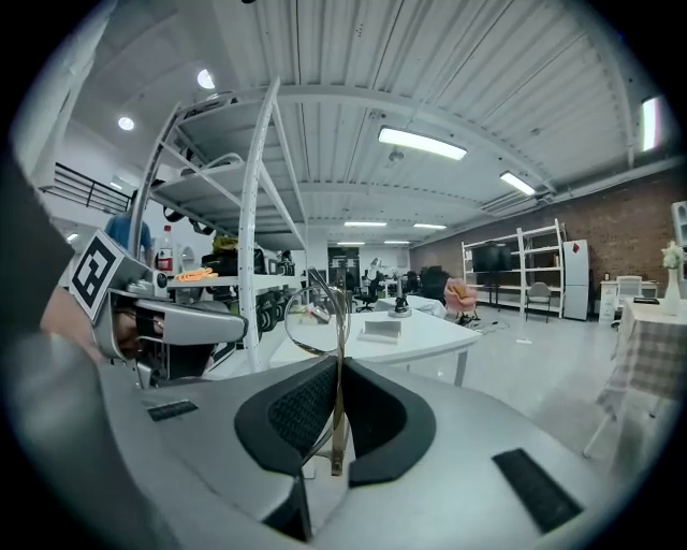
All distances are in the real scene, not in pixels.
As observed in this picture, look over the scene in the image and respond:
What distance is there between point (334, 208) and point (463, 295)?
145.88 inches

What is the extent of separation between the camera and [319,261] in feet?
14.763

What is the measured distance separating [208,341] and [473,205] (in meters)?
5.222

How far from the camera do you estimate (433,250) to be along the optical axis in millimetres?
5287

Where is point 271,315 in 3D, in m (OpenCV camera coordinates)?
(-0.512, 0.286, 1.053)

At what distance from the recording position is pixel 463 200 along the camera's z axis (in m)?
3.399

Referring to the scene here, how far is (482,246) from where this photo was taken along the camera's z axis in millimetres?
3800

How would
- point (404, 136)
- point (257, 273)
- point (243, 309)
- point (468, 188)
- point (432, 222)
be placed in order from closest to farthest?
point (243, 309) < point (257, 273) < point (404, 136) < point (468, 188) < point (432, 222)

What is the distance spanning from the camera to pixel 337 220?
445.2 cm

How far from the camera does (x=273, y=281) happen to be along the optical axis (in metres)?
0.676

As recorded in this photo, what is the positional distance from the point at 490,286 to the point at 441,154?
149.68 inches

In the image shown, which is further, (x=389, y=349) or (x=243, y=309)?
(x=389, y=349)

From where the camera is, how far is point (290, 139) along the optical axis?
177.1 cm

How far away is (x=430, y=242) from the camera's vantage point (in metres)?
5.223

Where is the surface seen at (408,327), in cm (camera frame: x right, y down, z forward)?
(30.3, 25.1, 71.9)

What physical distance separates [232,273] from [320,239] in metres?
4.007

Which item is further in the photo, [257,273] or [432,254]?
[432,254]

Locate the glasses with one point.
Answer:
(339, 322)
